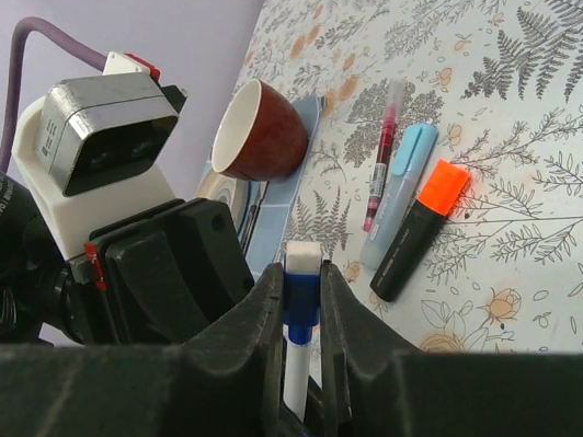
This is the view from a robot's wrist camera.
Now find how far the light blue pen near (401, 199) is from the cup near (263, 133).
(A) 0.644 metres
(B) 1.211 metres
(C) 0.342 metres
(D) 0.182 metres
(D)
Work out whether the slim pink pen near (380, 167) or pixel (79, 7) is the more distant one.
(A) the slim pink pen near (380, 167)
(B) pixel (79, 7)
(B)
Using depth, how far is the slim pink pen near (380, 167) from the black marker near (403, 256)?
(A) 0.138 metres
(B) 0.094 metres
(B)
